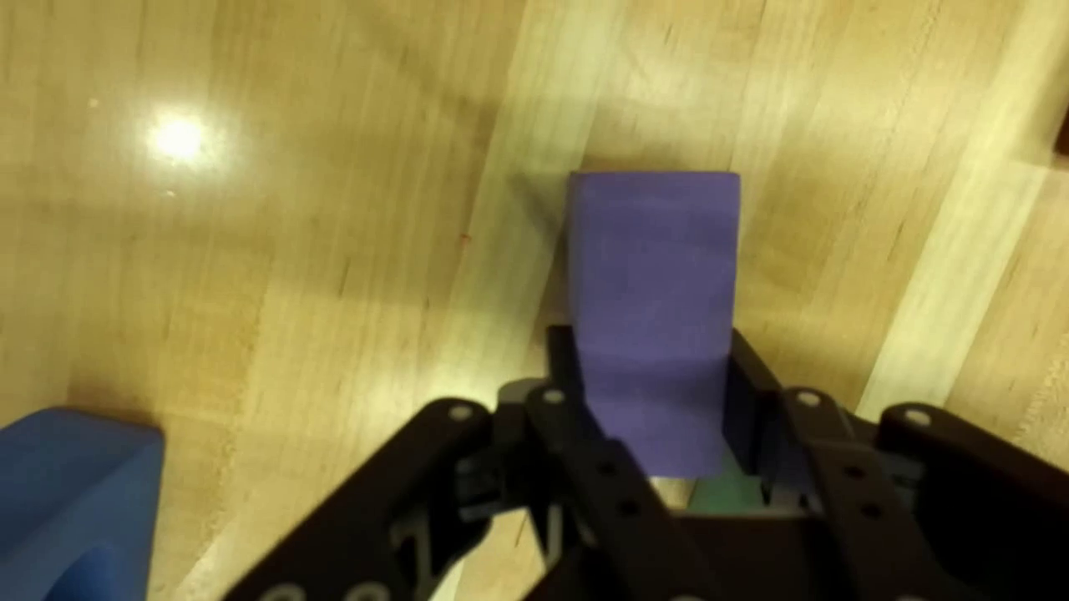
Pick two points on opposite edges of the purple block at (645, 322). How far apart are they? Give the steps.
Physical span ≈ 4.0 cm
Edge pixels: (570, 319), (731, 327)
Apparent span = √((731 − 570)² + (327 − 319)²) = 161 px
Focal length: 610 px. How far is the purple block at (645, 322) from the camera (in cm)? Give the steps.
Distance from the camera = focal length × physical span ÷ apparent span = 610 × 4.0 ÷ 161 = 15.2 cm
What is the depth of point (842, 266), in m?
0.190
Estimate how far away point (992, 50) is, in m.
0.177
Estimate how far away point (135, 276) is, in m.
0.181
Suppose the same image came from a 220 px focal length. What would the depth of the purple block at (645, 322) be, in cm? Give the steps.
Distance from the camera = focal length × physical span ÷ apparent span = 220 × 4.0 ÷ 161 = 5.5 cm
